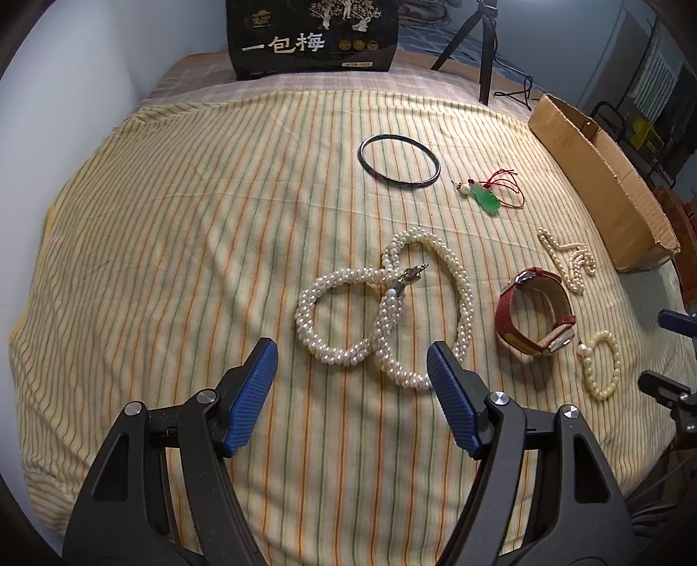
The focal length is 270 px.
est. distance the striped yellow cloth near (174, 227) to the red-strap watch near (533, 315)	25.6 cm
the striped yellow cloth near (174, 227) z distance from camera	15.7 cm
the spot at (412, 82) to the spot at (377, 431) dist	40.8 cm
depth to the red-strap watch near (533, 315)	15.0 cm
